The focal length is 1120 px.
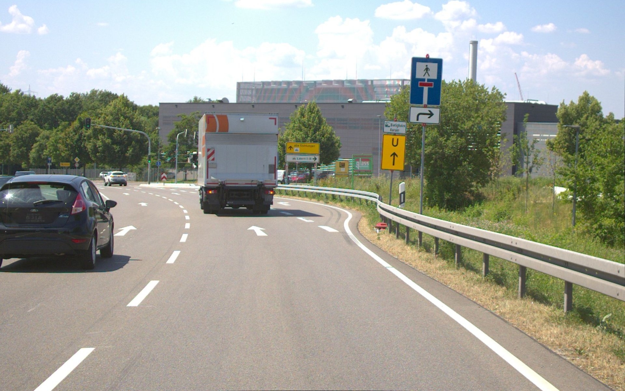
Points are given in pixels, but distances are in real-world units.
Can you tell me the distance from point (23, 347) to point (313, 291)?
5200 mm

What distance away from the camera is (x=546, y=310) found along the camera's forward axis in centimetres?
1229

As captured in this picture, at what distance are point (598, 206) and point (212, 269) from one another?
94.1 feet

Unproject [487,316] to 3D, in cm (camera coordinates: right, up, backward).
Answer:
(190, -133, -1192)

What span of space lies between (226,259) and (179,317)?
24.9 feet

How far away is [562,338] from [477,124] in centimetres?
5170

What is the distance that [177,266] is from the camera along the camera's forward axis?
17919 mm

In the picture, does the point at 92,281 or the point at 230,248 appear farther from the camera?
the point at 230,248

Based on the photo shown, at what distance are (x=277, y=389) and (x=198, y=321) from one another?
3.64 metres

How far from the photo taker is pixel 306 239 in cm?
2470

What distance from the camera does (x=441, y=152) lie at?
63241mm

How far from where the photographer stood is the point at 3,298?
13.4m

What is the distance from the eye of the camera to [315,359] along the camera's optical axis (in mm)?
9187

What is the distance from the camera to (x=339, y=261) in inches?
747

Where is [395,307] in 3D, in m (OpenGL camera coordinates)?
(0.96, -1.30, -12.67)

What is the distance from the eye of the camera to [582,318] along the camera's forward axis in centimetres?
1114

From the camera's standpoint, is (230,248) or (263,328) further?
(230,248)

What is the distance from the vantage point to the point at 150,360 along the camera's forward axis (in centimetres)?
911

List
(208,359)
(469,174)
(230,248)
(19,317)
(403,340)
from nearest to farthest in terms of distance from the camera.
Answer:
(208,359)
(403,340)
(19,317)
(230,248)
(469,174)

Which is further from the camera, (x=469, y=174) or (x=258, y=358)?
(x=469, y=174)

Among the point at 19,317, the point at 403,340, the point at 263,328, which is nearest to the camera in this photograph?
the point at 403,340

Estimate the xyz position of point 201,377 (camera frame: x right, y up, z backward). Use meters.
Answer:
(-0.81, -1.39, -8.39)

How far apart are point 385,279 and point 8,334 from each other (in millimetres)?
6886
